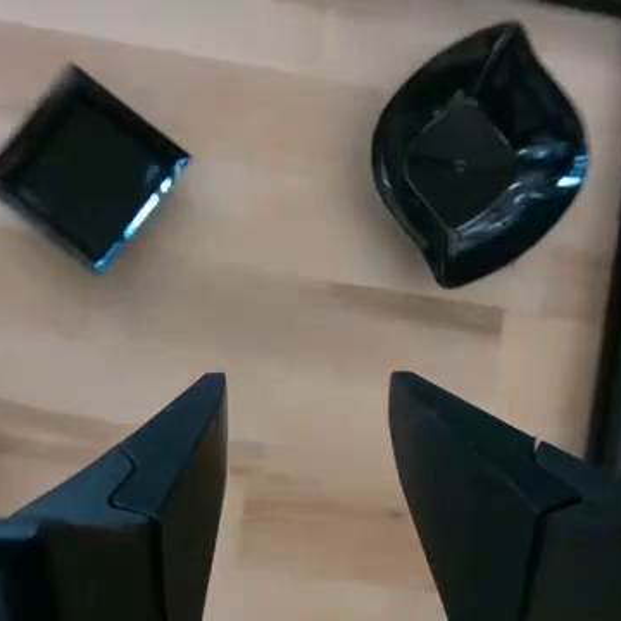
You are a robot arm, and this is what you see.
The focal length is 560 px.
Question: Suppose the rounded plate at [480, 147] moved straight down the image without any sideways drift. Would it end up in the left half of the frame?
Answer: No.

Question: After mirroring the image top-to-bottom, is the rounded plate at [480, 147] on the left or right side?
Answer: Right.

